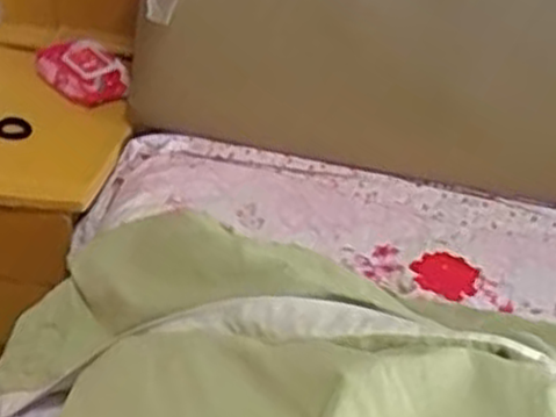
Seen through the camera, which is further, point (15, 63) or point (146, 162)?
point (15, 63)

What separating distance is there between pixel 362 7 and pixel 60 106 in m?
0.52

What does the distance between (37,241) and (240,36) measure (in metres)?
0.43

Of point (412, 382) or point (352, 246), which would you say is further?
point (352, 246)

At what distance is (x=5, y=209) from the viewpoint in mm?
1288

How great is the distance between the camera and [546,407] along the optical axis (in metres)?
0.65

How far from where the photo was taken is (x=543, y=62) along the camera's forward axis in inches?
55.82

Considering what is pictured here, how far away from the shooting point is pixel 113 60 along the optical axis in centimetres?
142.7

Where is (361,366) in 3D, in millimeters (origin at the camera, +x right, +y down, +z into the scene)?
(61, 116, 677)

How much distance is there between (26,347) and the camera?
97.1 centimetres

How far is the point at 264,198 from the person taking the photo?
1.27 m

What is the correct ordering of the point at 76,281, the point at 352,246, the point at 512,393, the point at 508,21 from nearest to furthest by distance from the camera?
the point at 512,393 → the point at 76,281 → the point at 352,246 → the point at 508,21

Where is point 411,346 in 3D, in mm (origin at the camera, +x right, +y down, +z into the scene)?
(105, 109, 727)

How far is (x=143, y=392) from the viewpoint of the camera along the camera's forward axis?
2.584 feet

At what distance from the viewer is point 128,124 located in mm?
1379

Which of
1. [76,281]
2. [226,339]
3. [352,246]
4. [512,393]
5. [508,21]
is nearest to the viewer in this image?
[512,393]

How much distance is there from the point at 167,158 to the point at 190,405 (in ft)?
2.03

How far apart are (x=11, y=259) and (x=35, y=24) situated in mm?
427

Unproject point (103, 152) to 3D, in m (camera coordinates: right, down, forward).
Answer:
(-0.260, -0.083, 1.329)

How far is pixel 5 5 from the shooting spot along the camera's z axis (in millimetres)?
1530

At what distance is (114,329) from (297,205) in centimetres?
41.4

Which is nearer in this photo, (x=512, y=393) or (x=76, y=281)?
(x=512, y=393)

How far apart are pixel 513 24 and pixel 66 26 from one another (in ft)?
2.36
